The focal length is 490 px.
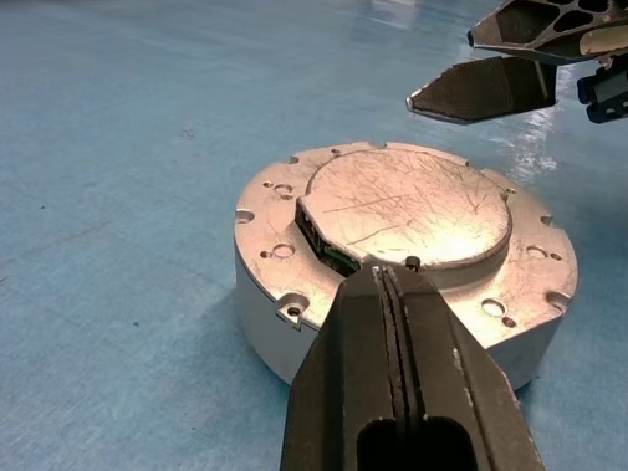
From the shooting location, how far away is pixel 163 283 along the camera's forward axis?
163 mm

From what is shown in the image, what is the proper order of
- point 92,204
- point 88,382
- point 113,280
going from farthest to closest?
point 92,204
point 113,280
point 88,382

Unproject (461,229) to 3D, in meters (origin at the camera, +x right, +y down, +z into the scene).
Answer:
(0.038, -0.002, 0.125)

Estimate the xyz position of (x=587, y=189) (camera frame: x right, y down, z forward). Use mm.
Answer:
(148, -25, 256)

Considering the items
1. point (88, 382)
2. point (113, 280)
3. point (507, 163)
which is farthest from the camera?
point (507, 163)

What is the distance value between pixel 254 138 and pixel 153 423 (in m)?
0.175

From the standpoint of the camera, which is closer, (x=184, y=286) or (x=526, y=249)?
(x=526, y=249)

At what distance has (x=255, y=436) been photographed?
12.2cm

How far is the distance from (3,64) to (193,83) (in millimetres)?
127

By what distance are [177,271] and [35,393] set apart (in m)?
0.056

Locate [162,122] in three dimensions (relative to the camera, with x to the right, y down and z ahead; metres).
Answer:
(-0.083, -0.062, 0.270)

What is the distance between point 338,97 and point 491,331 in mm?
259

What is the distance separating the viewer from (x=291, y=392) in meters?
0.070

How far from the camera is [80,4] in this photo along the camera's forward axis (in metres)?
0.476

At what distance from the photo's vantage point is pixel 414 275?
0.091 m

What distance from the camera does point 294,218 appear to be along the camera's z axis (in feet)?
0.435

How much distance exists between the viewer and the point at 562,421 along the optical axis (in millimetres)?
132

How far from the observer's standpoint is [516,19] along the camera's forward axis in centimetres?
14.8

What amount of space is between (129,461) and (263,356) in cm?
3.8

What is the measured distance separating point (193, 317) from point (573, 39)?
0.470ft

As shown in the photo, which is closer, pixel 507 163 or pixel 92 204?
pixel 92 204

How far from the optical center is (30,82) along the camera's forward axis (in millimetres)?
302
